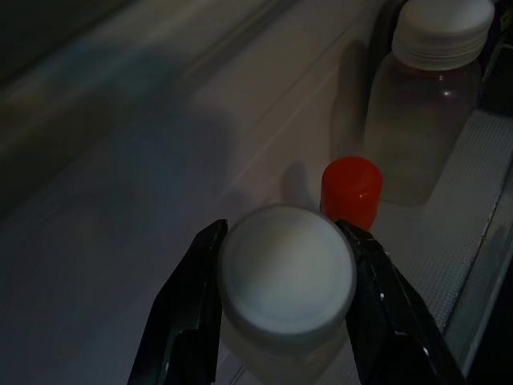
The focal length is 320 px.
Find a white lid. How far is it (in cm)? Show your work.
Location: (287, 270)
Opposite edges: (286, 206), (286, 350)
Span in pixels = 350 − 206 = 144 px
Real span ≈ 3.7 cm
Distance from the camera = focal length × real span ÷ span in pixels = 320 × 3.7 ÷ 144 = 8.2 cm
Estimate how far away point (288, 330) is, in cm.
7.2
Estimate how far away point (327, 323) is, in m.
0.073
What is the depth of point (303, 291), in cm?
7.7
